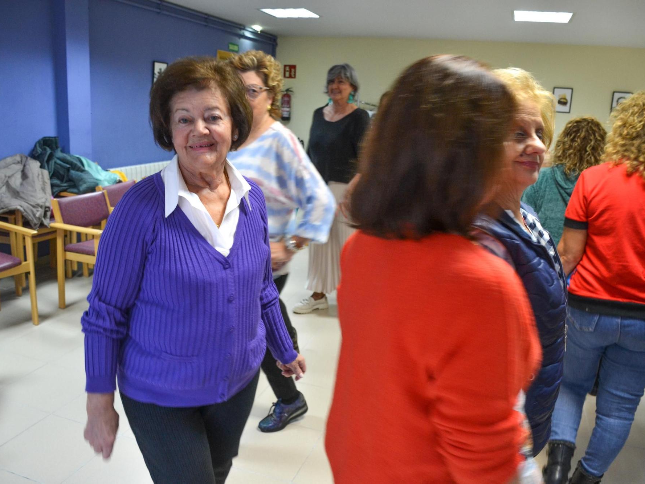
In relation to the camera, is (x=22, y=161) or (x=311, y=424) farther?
(x=22, y=161)

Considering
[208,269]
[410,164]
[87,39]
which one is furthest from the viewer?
[87,39]

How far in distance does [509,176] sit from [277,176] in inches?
48.3

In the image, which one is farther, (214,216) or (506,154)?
(214,216)

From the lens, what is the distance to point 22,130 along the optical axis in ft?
16.5

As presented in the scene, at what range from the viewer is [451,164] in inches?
30.1

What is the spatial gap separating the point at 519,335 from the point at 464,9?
597 cm

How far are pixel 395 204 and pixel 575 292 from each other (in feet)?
4.99

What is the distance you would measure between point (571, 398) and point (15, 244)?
4041mm

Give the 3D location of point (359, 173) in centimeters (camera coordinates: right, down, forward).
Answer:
(6, -11, 91)

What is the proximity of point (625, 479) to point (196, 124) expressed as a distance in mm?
2386

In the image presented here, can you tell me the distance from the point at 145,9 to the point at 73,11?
132 cm

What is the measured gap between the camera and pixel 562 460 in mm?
2219

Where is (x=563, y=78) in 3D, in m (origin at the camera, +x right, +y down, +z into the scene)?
(3.76, -2.55, 8.48)

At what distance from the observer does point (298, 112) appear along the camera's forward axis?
31.6 feet

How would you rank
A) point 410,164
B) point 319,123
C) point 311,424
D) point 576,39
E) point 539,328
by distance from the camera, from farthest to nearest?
point 576,39 > point 319,123 > point 311,424 > point 539,328 > point 410,164

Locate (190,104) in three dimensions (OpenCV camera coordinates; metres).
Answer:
(-0.34, -0.35, 1.40)

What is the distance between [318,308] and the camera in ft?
14.0

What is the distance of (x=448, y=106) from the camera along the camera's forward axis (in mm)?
761

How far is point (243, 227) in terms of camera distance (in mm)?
1456

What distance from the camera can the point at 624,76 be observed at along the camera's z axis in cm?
825

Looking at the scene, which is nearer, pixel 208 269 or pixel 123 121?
pixel 208 269

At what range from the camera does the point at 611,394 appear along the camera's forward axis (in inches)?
83.1
